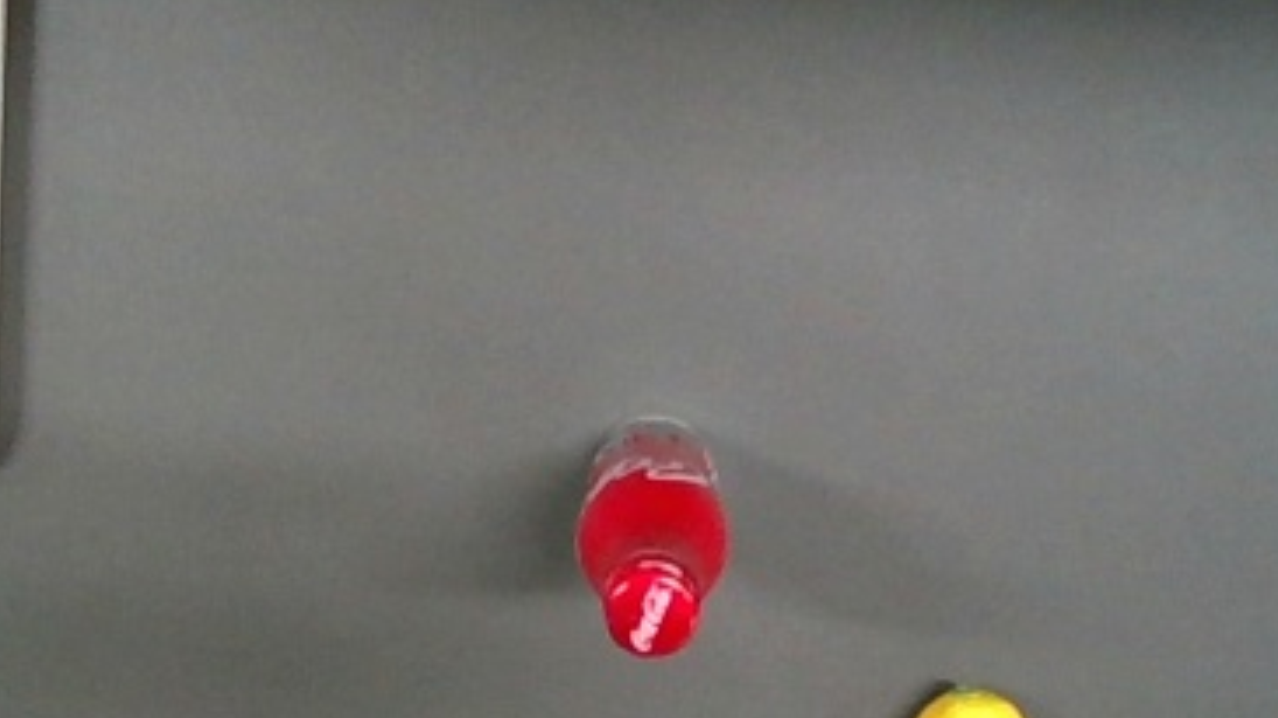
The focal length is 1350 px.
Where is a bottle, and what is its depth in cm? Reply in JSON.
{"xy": [649, 534], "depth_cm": 41.6}
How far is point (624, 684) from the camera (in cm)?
58.1
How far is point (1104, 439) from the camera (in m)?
0.56
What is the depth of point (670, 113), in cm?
54.2
